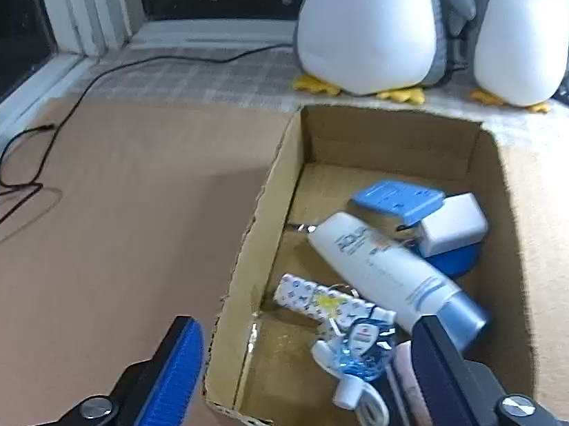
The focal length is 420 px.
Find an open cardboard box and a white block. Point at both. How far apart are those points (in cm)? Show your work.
Open cardboard box: at (509, 240), depth ≈ 25.6 cm
White block: at (454, 221), depth ≈ 28.4 cm
Gap across the image ≈ 3.3 cm
Depth gap = 28.4 − 25.6 = 2.8 cm
Distance = √(gap across the image² + depth gap²) = √(3.3² + 2.8²) = 4.3 cm
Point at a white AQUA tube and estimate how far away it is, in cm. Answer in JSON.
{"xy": [385, 266], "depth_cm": 27.5}
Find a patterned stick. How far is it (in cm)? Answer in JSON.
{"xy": [309, 297], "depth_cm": 27.4}
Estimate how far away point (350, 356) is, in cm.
23.1
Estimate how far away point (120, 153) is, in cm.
41.1
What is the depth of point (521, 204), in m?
0.35
